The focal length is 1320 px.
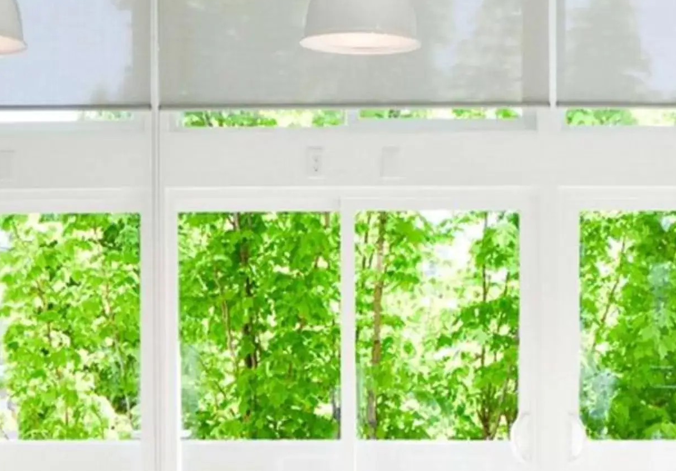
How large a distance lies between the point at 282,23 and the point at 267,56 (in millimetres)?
151

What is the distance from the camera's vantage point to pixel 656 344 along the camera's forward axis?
559 cm

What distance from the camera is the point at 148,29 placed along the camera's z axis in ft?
18.8

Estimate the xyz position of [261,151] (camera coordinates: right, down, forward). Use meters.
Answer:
(-0.32, -0.35, 5.68)

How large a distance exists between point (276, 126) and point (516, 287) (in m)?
1.23

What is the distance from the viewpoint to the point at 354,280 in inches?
225

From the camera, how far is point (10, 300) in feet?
19.4

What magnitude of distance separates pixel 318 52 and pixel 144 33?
740 mm

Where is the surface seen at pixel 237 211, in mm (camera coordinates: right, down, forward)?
(-428, -98, 5762)

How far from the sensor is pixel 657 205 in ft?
18.5

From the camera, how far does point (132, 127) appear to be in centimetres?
573

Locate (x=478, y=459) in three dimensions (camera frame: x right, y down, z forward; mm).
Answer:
(602, 955, 5583)

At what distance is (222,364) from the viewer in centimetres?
571

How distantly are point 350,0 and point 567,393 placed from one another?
9.15 feet

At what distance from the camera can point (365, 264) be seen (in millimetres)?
5738

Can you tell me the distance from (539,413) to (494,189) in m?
0.97

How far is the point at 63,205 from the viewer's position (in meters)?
5.82

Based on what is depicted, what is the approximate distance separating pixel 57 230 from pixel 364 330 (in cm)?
141
